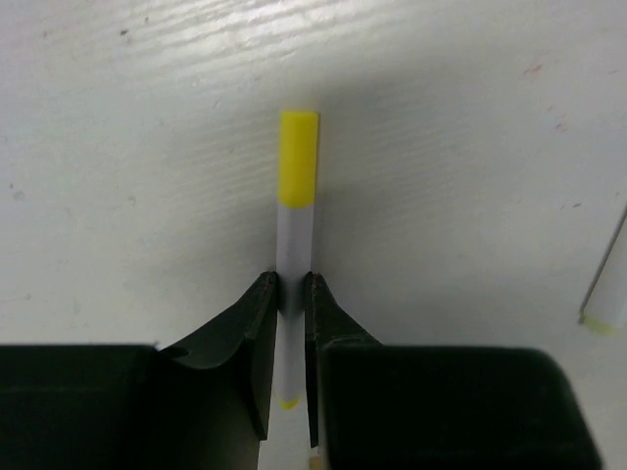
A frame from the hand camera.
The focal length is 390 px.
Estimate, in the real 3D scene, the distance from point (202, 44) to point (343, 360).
11 centimetres or so.
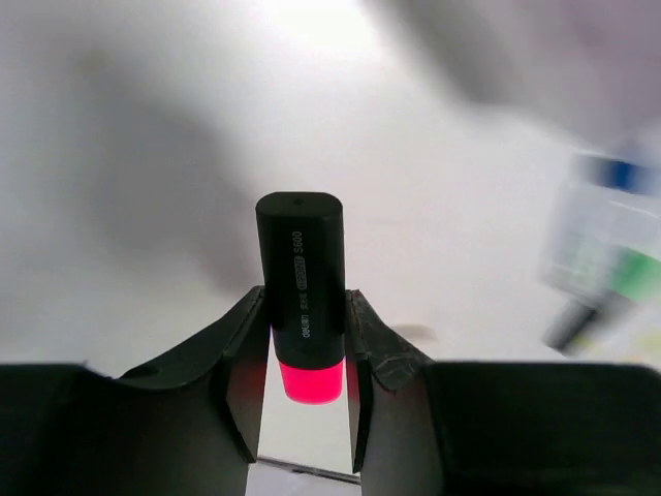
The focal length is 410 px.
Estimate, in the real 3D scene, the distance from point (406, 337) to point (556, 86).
18 centimetres or so.
